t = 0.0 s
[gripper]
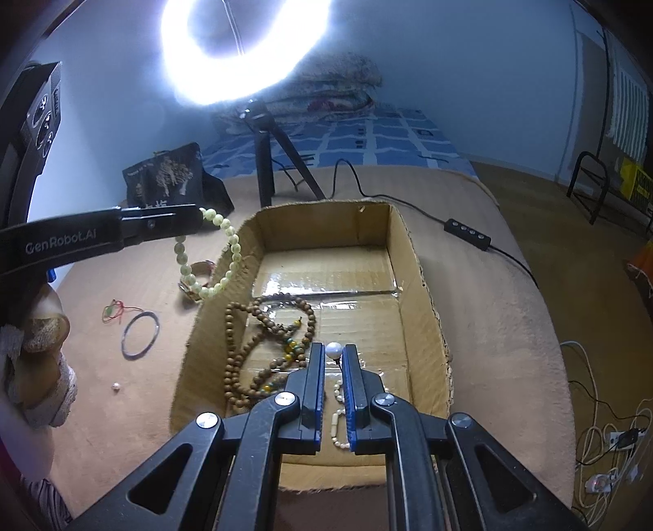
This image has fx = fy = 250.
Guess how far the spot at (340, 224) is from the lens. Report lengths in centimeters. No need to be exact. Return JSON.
{"estimate_cm": 29}
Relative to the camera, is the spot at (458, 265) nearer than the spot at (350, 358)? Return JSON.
{"estimate": false}
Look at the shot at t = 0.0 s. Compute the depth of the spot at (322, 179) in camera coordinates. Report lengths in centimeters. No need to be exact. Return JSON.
{"estimate_cm": 46}
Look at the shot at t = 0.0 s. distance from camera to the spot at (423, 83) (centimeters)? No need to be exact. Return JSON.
{"estimate_cm": 104}
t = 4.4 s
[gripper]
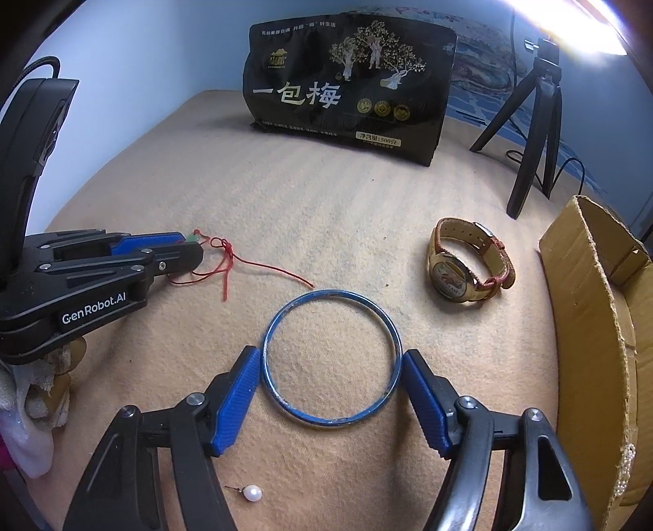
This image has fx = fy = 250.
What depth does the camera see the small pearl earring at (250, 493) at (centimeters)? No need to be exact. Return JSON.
{"estimate_cm": 8}
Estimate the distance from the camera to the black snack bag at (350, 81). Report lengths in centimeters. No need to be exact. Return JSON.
{"estimate_cm": 19}
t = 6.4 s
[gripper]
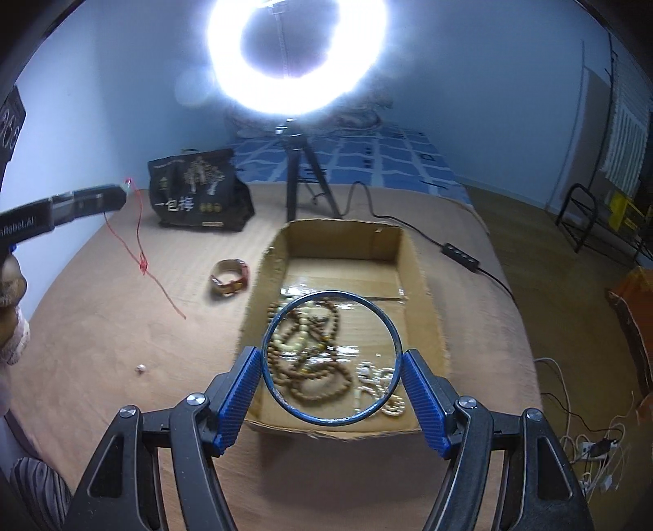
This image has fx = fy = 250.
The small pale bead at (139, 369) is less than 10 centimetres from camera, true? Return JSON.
{"estimate": false}
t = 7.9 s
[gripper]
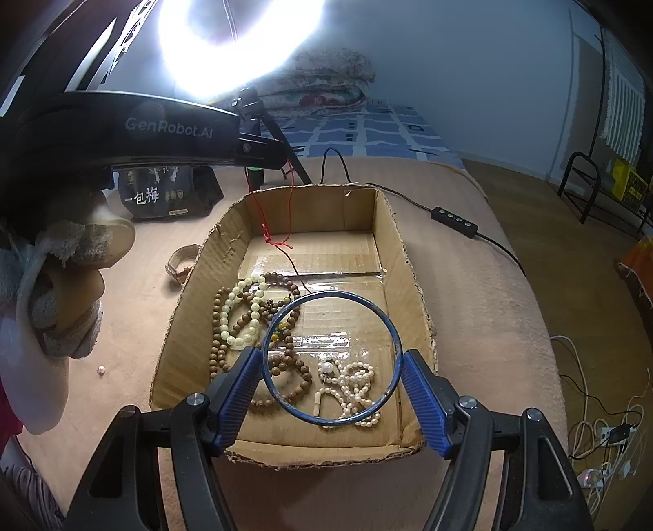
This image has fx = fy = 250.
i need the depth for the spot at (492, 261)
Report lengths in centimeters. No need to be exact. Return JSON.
{"estimate_cm": 27}
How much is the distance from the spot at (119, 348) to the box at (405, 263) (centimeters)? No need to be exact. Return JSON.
{"estimate_cm": 32}
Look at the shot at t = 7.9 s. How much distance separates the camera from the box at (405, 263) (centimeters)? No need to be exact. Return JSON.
{"estimate_cm": 19}
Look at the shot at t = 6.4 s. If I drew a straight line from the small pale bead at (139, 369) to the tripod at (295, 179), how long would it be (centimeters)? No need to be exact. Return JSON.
{"estimate_cm": 36}
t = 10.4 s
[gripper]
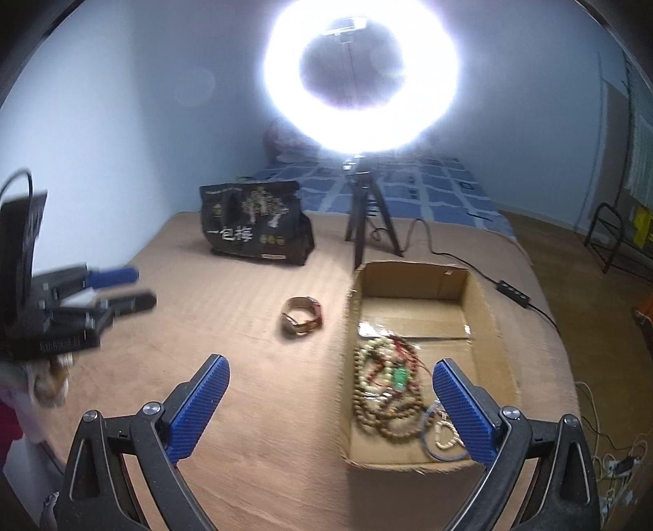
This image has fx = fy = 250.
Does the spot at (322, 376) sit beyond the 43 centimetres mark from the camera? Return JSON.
{"estimate": false}
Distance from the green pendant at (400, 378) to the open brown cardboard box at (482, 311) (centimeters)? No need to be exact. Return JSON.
{"estimate_cm": 14}
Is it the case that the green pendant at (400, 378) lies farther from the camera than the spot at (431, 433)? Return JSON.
{"estimate": true}
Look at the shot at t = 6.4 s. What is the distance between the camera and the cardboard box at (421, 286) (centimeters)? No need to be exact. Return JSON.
{"estimate_cm": 26}
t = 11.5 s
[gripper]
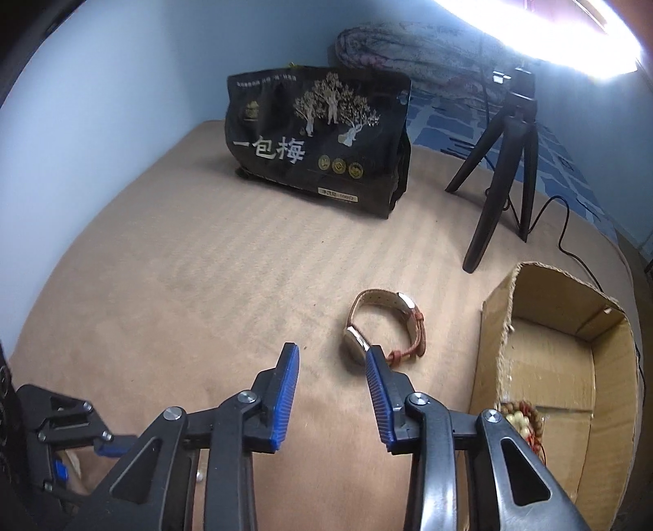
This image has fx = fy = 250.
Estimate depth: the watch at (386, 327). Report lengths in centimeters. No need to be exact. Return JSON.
{"estimate_cm": 19}
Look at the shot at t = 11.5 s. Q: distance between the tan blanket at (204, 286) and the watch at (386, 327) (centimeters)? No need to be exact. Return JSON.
{"estimate_cm": 17}
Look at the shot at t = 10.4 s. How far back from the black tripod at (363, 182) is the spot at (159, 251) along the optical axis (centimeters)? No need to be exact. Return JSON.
{"estimate_cm": 17}
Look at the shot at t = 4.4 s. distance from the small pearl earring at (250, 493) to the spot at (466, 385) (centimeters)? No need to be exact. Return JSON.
{"estimate_cm": 12}
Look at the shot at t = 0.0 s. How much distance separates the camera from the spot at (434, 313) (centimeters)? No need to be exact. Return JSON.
{"estimate_cm": 16}
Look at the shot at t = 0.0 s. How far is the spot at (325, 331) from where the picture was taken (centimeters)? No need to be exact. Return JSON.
{"estimate_cm": 23}
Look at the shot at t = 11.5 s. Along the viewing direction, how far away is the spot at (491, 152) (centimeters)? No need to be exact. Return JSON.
{"estimate_cm": 40}
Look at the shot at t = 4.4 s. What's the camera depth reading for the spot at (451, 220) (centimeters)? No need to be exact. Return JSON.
{"estimate_cm": 15}
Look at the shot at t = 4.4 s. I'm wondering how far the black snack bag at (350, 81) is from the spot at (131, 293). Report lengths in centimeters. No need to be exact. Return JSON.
{"estimate_cm": 26}
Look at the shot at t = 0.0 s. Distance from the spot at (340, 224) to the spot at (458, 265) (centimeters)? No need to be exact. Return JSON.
{"estimate_cm": 15}
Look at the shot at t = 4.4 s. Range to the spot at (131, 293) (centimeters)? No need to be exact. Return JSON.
{"estimate_cm": 8}
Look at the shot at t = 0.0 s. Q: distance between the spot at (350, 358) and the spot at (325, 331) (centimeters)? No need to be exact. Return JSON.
{"estimate_cm": 13}
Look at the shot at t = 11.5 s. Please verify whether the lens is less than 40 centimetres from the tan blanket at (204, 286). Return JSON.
{"estimate": true}
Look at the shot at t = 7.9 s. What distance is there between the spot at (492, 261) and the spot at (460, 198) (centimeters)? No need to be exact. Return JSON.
{"estimate_cm": 16}
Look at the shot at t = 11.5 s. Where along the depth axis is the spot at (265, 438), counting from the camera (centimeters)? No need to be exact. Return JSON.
{"estimate_cm": 6}
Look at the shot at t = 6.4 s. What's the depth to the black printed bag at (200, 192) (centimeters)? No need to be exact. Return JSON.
{"estimate_cm": 40}
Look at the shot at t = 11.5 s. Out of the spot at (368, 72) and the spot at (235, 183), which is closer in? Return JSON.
{"estimate": "spot at (368, 72)"}
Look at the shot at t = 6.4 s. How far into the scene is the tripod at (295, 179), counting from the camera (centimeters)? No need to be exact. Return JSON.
{"estimate_cm": 37}
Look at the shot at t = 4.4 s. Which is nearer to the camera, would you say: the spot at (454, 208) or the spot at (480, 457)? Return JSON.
{"estimate": "spot at (480, 457)"}
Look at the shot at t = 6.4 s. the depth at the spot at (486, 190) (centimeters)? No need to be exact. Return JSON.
{"estimate_cm": 146}
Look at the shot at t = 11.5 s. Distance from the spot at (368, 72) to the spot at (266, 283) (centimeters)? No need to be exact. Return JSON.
{"estimate_cm": 21}
